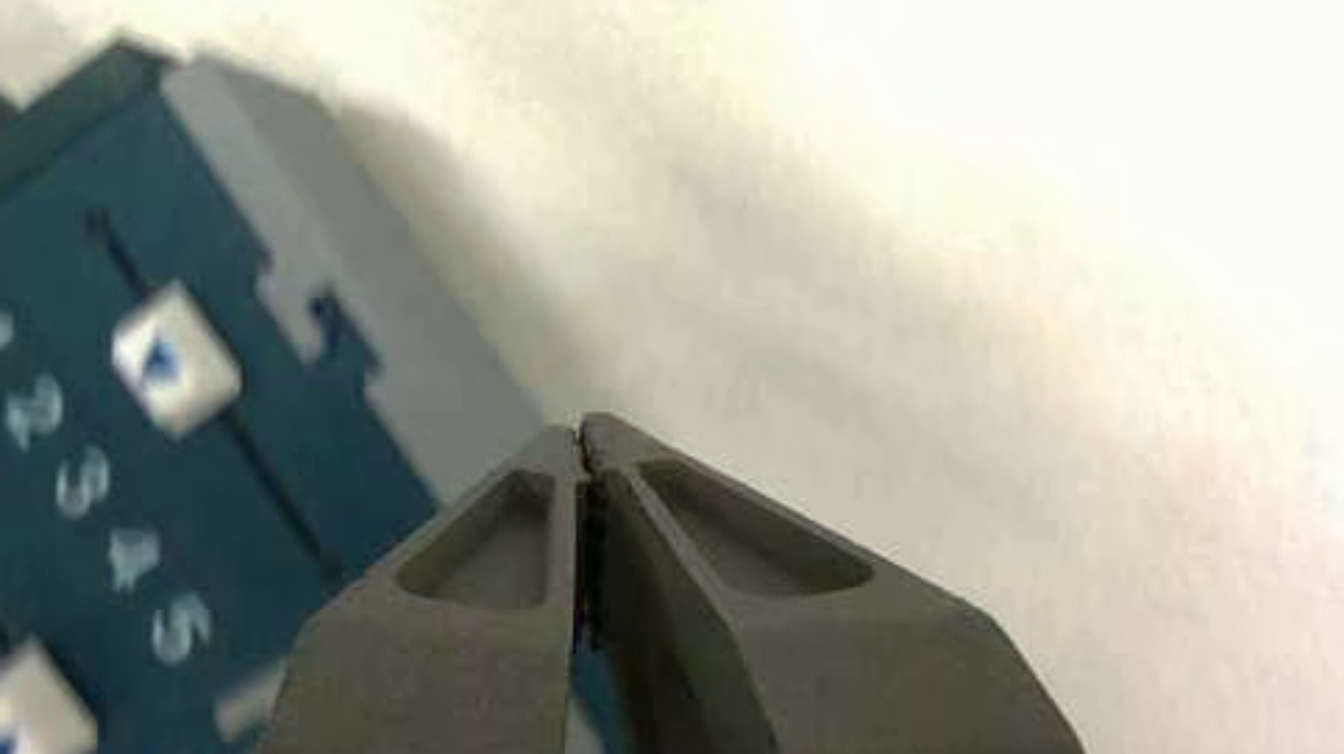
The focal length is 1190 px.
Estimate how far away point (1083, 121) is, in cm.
27.8
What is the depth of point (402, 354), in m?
0.203
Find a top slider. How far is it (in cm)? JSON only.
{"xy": [179, 360], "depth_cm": 19.7}
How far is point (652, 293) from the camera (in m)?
0.286
